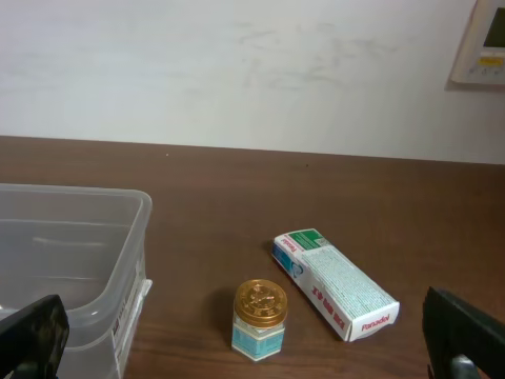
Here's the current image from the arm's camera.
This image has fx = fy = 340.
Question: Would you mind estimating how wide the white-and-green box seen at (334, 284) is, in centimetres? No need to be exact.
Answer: 5 centimetres

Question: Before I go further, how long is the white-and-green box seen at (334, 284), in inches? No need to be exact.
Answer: 5 inches

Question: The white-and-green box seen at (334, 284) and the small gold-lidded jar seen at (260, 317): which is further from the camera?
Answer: the white-and-green box

